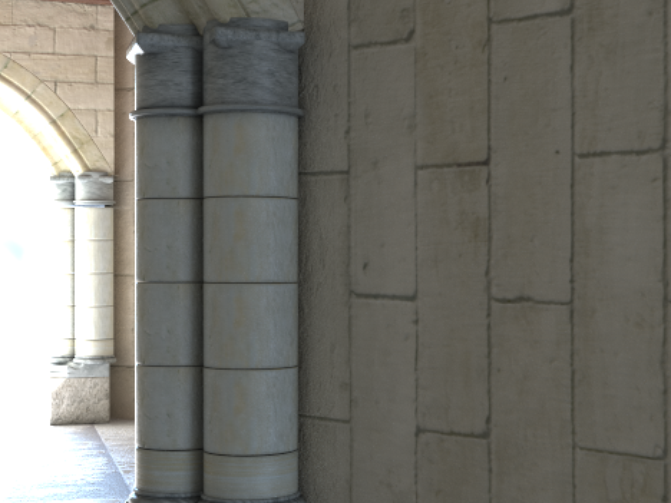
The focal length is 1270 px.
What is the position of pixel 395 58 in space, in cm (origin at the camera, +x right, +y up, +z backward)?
(16, 51, -335)

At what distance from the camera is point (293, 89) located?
352 centimetres

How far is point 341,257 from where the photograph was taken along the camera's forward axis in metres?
3.49

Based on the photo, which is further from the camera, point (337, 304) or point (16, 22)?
point (16, 22)

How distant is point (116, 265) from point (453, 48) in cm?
650

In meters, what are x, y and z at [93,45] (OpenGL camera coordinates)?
(-1.68, 1.44, -9.11)

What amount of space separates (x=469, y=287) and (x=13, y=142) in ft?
27.1

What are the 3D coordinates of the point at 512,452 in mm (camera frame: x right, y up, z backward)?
(428, -486, -3041)

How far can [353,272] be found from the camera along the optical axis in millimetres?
3454

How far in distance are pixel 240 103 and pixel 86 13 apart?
5.99 metres

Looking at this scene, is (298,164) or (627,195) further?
(298,164)

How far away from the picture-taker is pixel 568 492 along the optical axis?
2.92 meters

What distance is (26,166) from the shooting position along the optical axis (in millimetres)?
10800

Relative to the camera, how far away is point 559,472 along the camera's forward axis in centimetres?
294

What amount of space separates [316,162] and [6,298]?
7678 millimetres

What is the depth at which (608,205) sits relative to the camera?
9.34ft

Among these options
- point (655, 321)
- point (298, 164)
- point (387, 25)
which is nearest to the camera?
point (655, 321)

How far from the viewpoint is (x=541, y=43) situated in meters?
2.99

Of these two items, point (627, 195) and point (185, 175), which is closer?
point (627, 195)

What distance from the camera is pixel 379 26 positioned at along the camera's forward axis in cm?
339

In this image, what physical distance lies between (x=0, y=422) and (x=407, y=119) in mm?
6605

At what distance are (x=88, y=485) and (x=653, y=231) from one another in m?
4.39

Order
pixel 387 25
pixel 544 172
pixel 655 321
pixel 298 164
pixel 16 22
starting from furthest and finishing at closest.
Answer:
pixel 16 22 → pixel 298 164 → pixel 387 25 → pixel 544 172 → pixel 655 321
